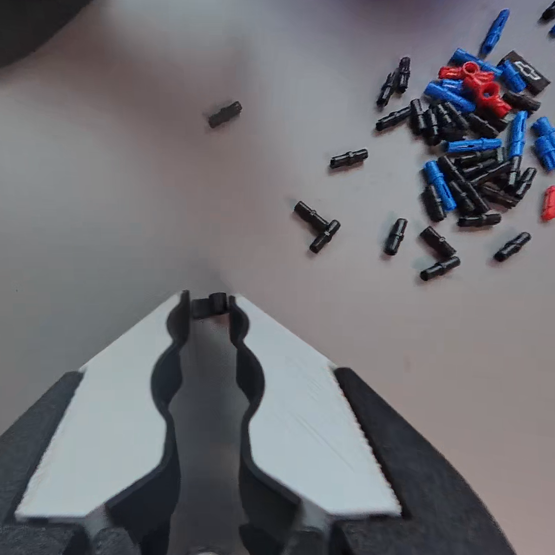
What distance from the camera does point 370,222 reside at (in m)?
0.182

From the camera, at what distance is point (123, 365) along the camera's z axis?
3.50 inches

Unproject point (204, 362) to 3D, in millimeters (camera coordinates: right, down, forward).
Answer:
(-30, 36, 147)

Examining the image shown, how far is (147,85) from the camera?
0.187m

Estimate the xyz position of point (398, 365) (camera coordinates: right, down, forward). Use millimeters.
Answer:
(48, 38, 161)

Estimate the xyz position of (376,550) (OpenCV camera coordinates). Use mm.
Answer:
(15, 43, 56)

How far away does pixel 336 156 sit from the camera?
184 mm

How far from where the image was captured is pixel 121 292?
15.0cm

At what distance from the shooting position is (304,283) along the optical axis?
0.546 ft

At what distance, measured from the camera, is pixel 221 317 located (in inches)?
6.10

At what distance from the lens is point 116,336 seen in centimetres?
14.4

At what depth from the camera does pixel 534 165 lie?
0.206 m
